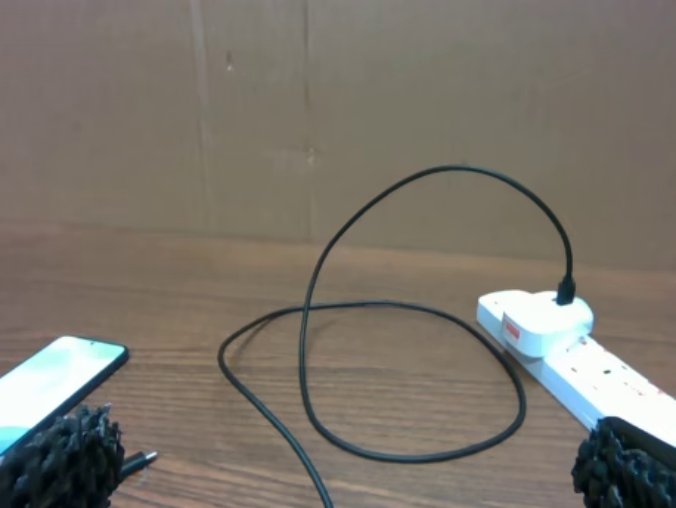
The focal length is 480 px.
[request] Tell me whether the jaws would still fall short of the charger near 461,169 once pushed 80 cm along their axis. Reply YES or NO.
[reply] NO
[request] How far must the arm move sideways so the gripper is aligned with the charger near 461,169?
[reply] 8.5 cm to the right
